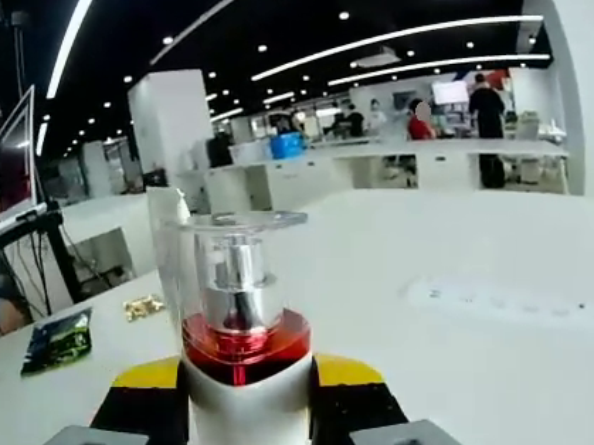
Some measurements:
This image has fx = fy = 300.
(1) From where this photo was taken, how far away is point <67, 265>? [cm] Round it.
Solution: It's 58 cm away.
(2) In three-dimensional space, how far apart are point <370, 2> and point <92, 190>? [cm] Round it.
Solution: Best guess: 531 cm.
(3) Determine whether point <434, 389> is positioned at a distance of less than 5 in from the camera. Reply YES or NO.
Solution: NO
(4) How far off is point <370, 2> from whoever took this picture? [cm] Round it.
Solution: Depth: 315 cm.
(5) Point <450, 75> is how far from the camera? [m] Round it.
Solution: 4.99 m or so.
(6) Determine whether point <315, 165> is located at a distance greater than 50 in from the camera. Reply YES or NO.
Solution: YES
